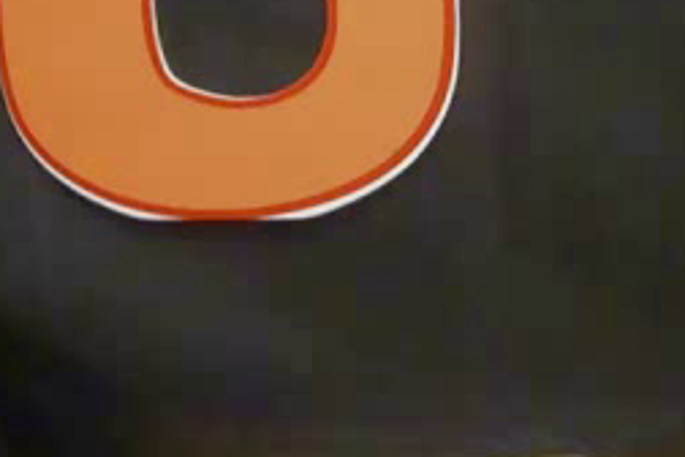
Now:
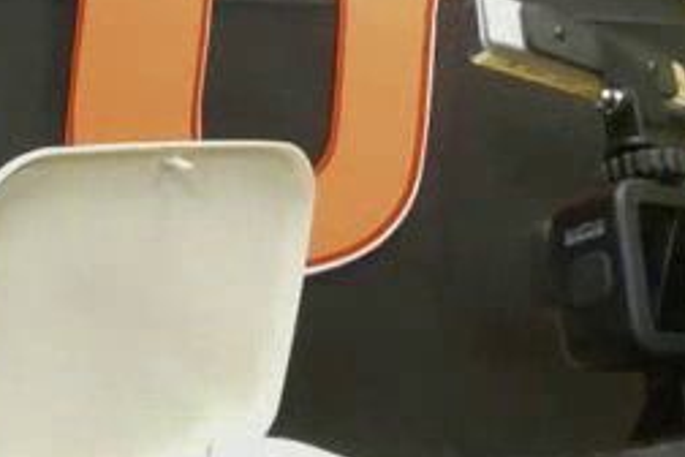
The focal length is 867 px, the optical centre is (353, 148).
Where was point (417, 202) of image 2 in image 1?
[461, 84]
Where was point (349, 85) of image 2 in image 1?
out of view
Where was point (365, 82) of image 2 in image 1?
out of view
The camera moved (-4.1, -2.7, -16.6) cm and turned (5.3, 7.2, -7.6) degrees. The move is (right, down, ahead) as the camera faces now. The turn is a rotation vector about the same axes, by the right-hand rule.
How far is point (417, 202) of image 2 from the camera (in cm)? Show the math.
Same point in image 1: (461, 84)
Lens distortion: too large to triangulate
Depth ≈ 58.6 cm
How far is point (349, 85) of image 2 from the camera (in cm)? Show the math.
Same point in image 1: out of view, so can't triangulate
Depth ≈ 59.2 cm
